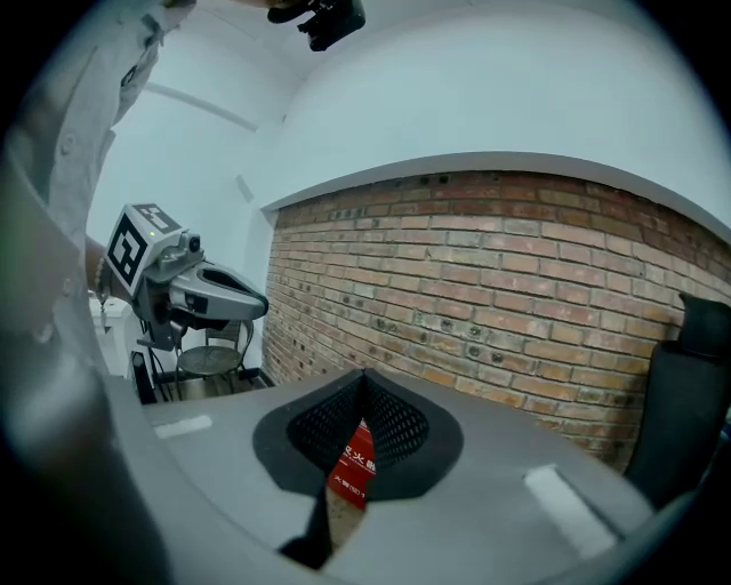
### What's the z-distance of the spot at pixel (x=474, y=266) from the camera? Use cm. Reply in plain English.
The spot at pixel (x=474, y=266) is at a depth of 49.0 cm.

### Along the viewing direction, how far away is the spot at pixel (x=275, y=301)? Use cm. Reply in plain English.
Seen from the camera, the spot at pixel (x=275, y=301) lies at a depth of 116.6 cm.

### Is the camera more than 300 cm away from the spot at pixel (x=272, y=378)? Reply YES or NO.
NO.

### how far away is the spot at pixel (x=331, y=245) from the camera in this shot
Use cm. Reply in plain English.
The camera is separated from the spot at pixel (x=331, y=245) by 85.1 cm.

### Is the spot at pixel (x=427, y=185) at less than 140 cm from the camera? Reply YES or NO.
YES.

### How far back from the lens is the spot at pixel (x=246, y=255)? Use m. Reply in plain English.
The depth of the spot at pixel (x=246, y=255) is 1.139 m.

